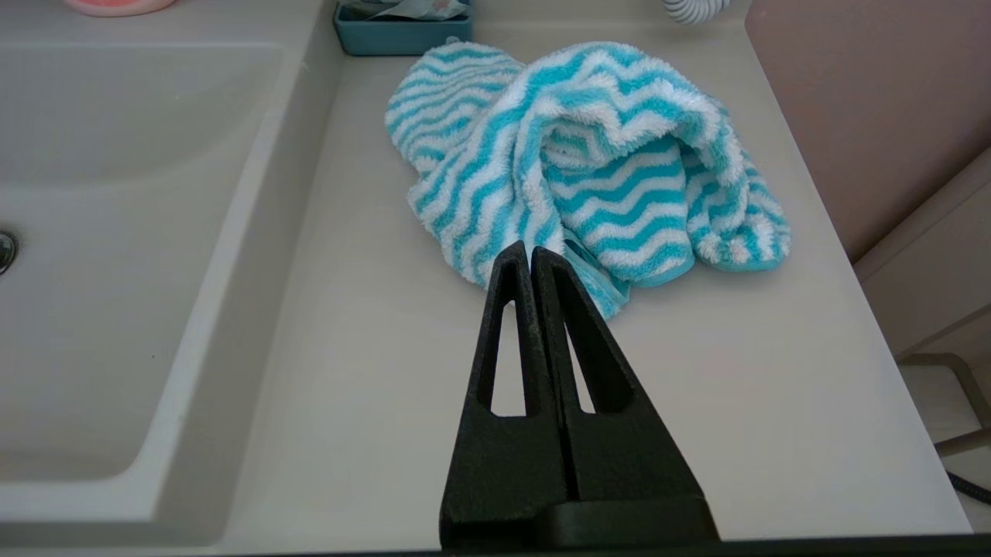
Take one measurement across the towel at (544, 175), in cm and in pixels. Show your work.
Actual size ≈ 18.2 cm
Edge pixels: (416, 215), (728, 120)
Size in pixels = √((728 − 416)² + (215 − 120)²) = 326 px
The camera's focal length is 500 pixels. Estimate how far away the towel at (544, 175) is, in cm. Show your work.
Distance = focal length × actual size / size in pixels = 500 × 18.2 / 326 = 27.9 cm
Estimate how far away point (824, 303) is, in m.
0.31
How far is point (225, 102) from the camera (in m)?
0.38
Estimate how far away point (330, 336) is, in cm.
29.9
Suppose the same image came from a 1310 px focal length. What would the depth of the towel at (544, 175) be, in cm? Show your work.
Distance = focal length × actual size / size in pixels = 1310 × 18.2 / 326 = 73.1 cm
